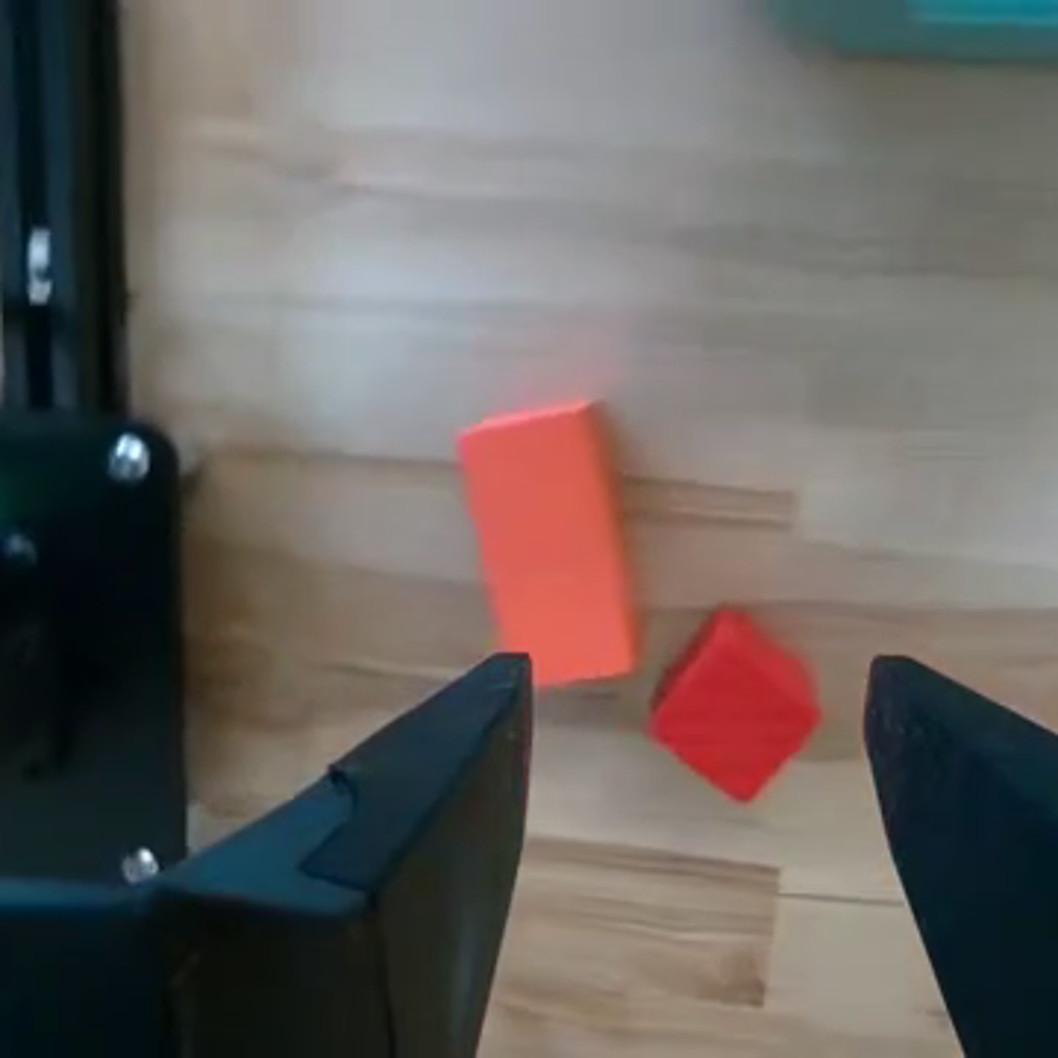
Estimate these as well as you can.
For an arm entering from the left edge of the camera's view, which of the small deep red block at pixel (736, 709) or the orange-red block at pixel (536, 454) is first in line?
the orange-red block

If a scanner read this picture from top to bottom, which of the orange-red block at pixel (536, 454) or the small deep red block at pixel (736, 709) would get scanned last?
the small deep red block

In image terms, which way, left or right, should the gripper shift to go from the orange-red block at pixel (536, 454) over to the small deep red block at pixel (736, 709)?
right

